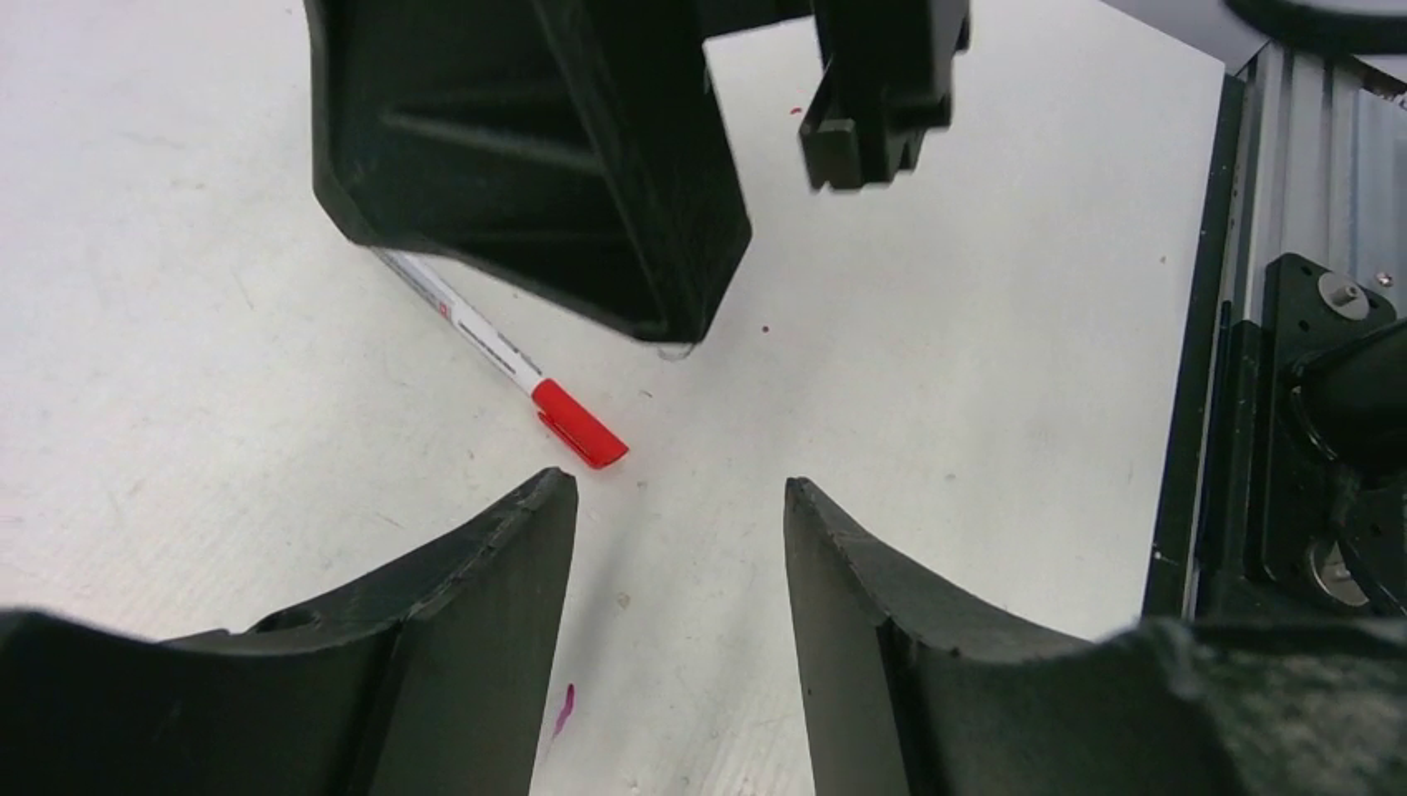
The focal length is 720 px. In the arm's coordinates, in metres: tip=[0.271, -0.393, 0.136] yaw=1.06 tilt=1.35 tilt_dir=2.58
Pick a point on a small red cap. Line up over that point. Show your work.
Small red cap: pixel (573, 423)
Going straight down, the gripper lands at: (619, 601)
Error right in the picture ≈ -0.022 m
Error up in the picture ≈ 0.063 m
Picture right, in the arm's axes = (cos(yaw), sin(yaw)) = (cos(1.06), sin(1.06)) = (0.489, 0.872)
Picture up, in the arm's axes = (-sin(yaw), cos(yaw)) = (-0.872, 0.489)
Move = error right · picture right + error up · picture up = -0.022 · (0.489, 0.872) + 0.063 · (-0.872, 0.489) = (-0.066, 0.012) m
Goal = tip + move = (0.271, -0.393) + (-0.066, 0.012) = (0.205, -0.381) m
Length of the move = √((-0.066)² + 0.012²) = 0.067 m
Already lined up (within 0.02 m)? 0.067 ≥ 0.02, so no
